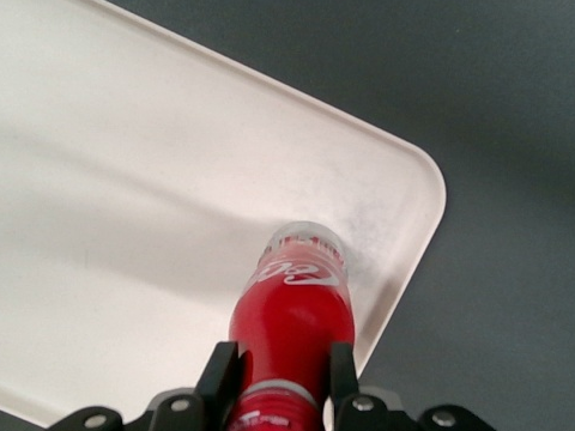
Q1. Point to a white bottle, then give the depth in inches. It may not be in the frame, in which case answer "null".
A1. null

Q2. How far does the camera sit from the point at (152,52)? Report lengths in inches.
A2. It's 10.8in away.

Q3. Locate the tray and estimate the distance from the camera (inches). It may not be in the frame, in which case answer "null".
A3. (98,187), 11.4in

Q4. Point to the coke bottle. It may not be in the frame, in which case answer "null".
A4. (291,319)

